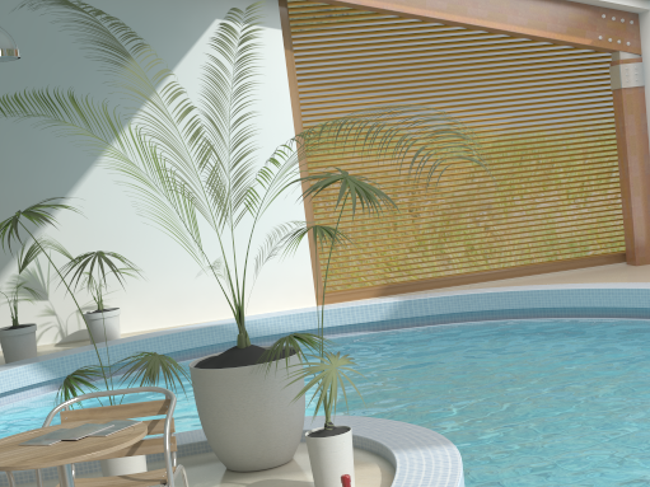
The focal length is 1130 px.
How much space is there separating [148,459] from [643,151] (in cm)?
871

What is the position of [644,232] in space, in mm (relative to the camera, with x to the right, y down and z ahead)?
(3968, -149, 13799)

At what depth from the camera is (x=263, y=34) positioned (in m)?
13.3

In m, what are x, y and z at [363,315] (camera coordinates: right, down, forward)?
(0.43, 0.82, 12.74)

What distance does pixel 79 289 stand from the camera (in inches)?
516

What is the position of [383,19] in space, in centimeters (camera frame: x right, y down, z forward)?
(72, -272, 1395)

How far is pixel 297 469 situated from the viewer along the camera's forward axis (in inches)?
254

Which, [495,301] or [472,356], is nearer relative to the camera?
[472,356]

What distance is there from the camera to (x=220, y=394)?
20.9ft

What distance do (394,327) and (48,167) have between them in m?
4.26

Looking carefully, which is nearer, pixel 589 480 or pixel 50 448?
pixel 50 448

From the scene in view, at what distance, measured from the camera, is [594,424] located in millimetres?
7559

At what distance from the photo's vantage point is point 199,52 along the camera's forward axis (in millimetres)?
13172

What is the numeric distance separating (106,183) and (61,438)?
8622 millimetres

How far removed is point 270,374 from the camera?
6.38 metres

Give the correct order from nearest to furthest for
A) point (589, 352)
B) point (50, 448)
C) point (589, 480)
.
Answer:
point (50, 448) < point (589, 480) < point (589, 352)

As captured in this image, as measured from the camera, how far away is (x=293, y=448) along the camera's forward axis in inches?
259

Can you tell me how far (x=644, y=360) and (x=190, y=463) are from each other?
436cm

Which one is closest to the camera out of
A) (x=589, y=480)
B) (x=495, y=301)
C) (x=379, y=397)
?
(x=589, y=480)

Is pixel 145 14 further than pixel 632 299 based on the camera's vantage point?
Yes

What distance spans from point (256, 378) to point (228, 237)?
706cm

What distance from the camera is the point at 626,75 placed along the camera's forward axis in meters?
13.6

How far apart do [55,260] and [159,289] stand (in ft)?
3.91
